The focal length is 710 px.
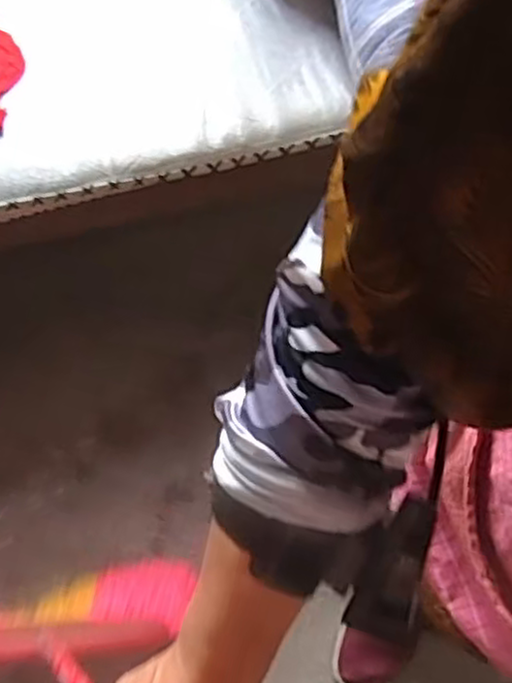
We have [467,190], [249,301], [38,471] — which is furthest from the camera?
[249,301]

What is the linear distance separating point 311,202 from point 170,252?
9.81 inches

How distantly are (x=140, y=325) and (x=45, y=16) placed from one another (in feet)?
1.708

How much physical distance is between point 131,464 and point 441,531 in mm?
638

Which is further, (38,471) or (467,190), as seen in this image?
(38,471)

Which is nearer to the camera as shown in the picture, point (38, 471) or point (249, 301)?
point (38, 471)

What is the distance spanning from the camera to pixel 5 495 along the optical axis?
109.0cm

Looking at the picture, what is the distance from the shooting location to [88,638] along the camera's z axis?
926 millimetres

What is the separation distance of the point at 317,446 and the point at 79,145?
750 mm

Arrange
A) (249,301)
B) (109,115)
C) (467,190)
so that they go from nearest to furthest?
(467,190)
(109,115)
(249,301)

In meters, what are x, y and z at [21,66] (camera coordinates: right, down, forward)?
(-0.339, -0.394, 0.977)

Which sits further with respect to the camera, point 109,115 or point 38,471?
point 38,471

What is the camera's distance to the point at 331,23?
3.545ft

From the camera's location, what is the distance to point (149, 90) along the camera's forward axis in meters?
0.980

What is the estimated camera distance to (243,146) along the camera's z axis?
977mm

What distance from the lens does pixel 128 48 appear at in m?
1.028

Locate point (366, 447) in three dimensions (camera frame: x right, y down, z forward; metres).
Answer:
(0.043, 0.044, 0.307)

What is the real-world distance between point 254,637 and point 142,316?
0.954 m

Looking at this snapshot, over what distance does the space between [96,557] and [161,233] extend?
54.1 centimetres

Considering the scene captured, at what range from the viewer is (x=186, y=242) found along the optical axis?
3.970ft

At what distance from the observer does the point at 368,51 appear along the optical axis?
0.960 metres

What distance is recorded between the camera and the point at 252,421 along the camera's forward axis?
31.8 cm

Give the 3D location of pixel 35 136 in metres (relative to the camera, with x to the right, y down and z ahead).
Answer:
(-0.302, -0.279, 0.929)
